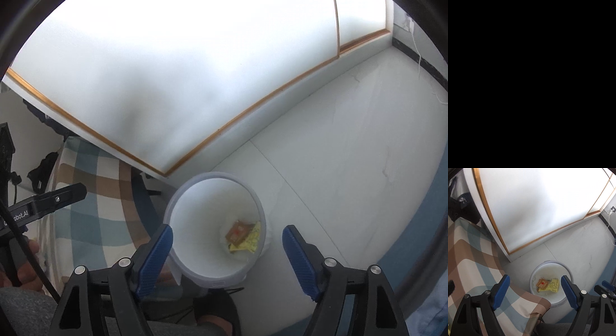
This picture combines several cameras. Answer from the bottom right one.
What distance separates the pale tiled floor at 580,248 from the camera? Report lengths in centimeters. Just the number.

62.1

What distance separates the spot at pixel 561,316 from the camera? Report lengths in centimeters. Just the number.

39.3

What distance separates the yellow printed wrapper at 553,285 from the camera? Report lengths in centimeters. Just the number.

42.0

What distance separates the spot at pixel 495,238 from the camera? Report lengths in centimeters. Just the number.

26.6

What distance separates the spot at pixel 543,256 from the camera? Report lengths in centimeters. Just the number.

57.3

